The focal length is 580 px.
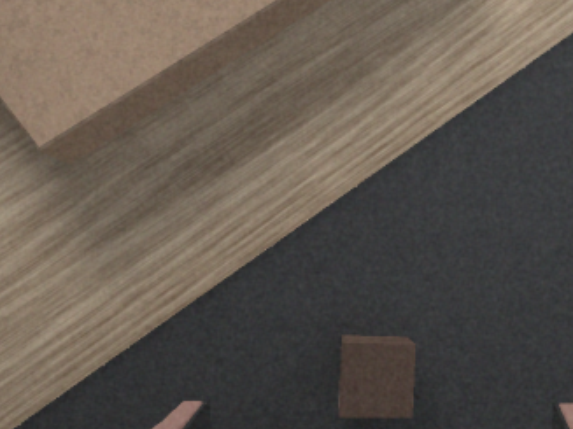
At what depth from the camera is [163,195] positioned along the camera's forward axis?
7.92 inches

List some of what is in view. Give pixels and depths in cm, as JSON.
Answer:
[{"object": "block", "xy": [377, 377], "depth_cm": 16.9}]

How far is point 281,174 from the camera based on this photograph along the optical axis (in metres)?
0.20

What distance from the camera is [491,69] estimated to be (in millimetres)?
196

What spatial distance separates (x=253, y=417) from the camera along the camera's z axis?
19.2 centimetres

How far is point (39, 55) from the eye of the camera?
0.613 feet

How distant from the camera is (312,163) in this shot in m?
0.20
